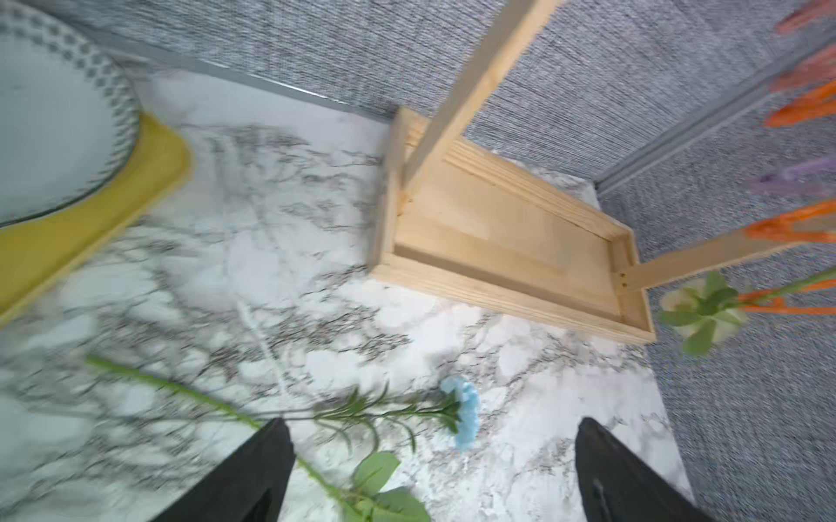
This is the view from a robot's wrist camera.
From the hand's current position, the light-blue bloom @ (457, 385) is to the right.
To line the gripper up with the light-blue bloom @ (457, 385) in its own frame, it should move 1 in to the right and 7 in down.
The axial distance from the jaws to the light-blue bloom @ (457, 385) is 7 in.
